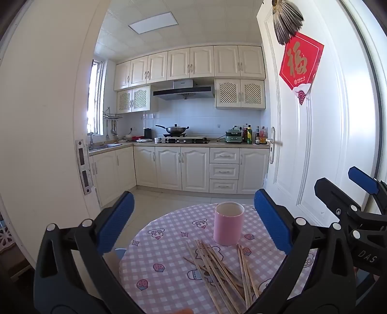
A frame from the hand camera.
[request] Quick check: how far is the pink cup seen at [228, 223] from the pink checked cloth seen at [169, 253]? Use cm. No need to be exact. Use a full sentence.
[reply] Measured point to point, the pink cup seen at [228, 223] and the pink checked cloth seen at [169, 253] are 18 centimetres apart.
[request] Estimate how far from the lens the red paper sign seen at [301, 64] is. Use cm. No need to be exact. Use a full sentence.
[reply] Along the camera's viewing axis, the red paper sign seen at [301, 64] is 48 centimetres out.
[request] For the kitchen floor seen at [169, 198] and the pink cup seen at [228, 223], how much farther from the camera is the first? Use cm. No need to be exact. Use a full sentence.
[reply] Relative to the camera, the kitchen floor seen at [169, 198] is deeper than the pink cup seen at [228, 223] by 173 centimetres.
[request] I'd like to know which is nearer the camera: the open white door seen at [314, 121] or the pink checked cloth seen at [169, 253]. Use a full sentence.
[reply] Of the open white door seen at [314, 121] and the pink checked cloth seen at [169, 253], the lower depth value goes to the pink checked cloth.
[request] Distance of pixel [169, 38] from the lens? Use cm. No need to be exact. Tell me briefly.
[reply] The camera is separated from pixel [169, 38] by 172 centimetres.
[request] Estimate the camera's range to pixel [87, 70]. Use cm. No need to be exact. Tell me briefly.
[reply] From the lens, pixel [87, 70] is about 27 centimetres away.
